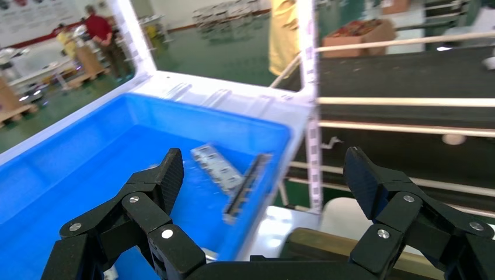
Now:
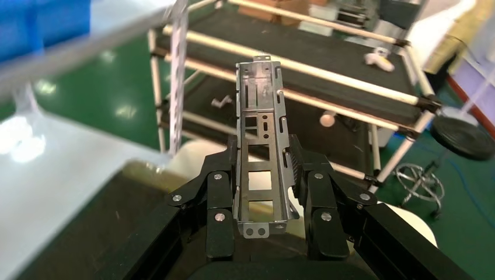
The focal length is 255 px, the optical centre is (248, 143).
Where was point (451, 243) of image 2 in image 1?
out of view
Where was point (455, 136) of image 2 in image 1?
out of view
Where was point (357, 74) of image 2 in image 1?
[482, 85]
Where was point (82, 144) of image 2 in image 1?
hidden
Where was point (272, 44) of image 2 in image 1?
[369, 80]
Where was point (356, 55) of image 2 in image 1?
[472, 62]
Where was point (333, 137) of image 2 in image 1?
[467, 156]
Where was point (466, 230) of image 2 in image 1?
out of view
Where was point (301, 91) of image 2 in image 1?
[419, 123]
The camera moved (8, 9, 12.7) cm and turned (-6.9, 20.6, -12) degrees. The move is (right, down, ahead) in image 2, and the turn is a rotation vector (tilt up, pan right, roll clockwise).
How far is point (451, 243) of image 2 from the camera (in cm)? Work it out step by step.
In image 1: out of view, so can't triangulate
Depth ≈ 207.6 cm
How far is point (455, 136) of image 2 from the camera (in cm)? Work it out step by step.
In image 1: out of view, so can't triangulate
Depth ≈ 173.2 cm
